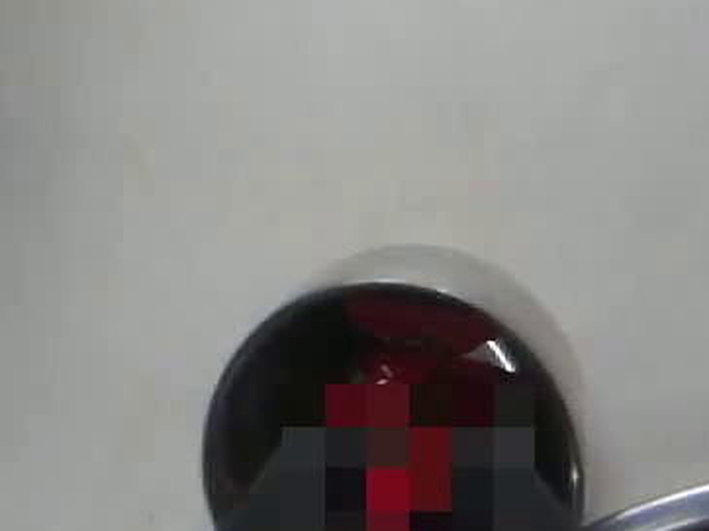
Question: i need the depth for the spot at x=151, y=381
(Unit: cm) Round it. Format: JSON
Answer: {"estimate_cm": 26}

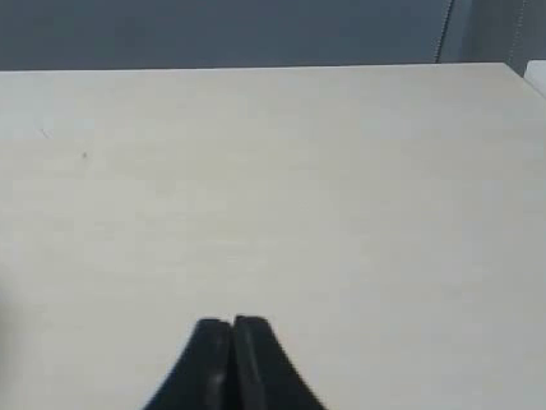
Question: i need the depth for the spot at x=176, y=390
(Unit: cm) Round it. Format: JSON
Answer: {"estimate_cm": 9}

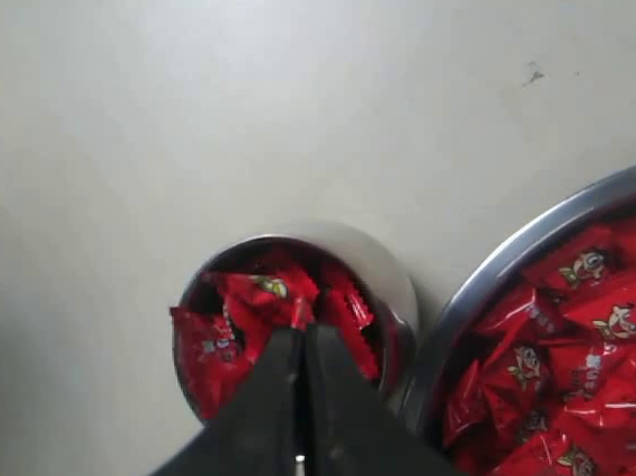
Question: i need the depth for the bowl at pixel x=508, y=265
(Unit: cm) Round it. Format: JSON
Answer: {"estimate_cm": 19}

